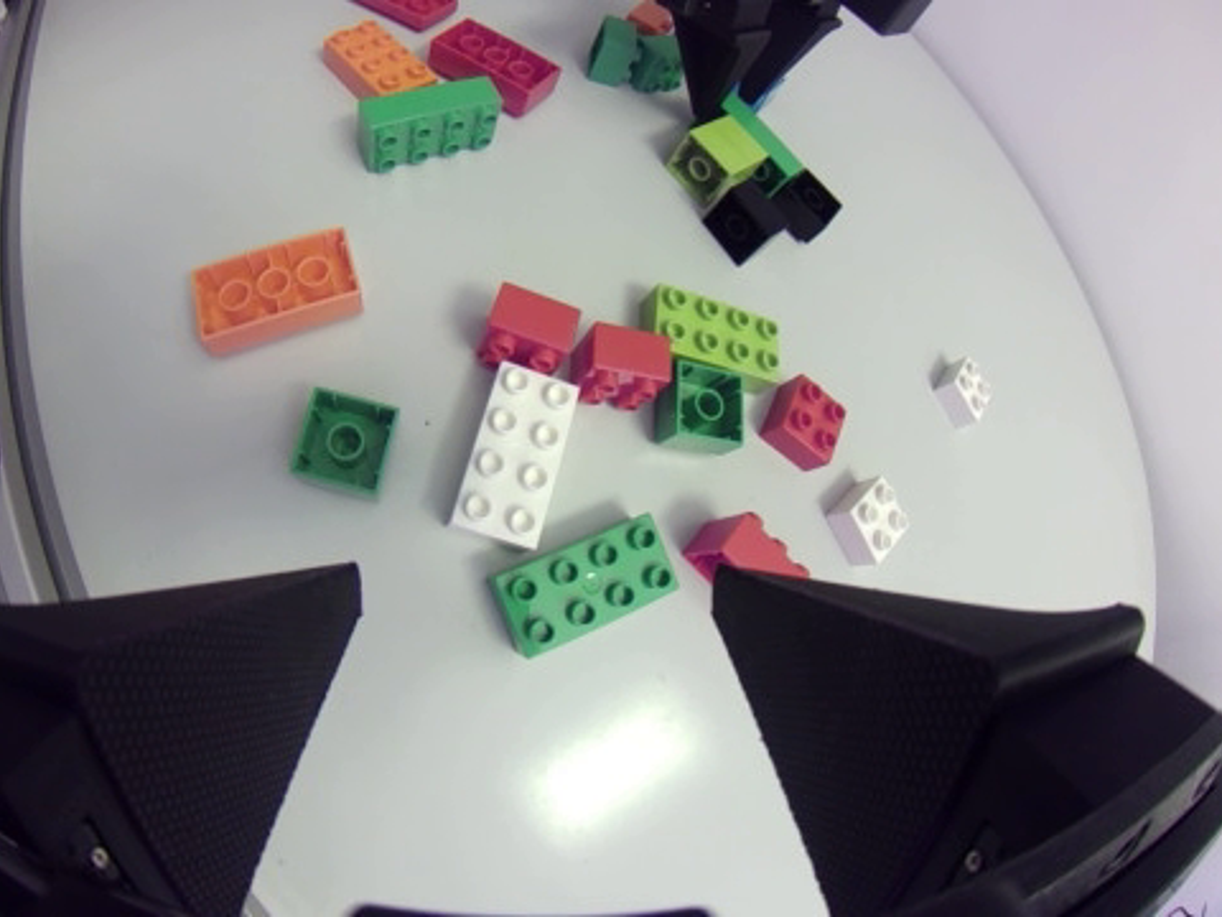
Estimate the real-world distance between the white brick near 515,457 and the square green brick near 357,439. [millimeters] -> 56
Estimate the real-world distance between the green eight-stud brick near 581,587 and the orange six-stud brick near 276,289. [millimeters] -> 160
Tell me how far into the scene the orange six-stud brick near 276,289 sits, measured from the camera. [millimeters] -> 203
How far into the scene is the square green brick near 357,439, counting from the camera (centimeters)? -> 19.7
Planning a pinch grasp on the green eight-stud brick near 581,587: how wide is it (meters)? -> 0.031
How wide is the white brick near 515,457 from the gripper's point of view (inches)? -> 1.2
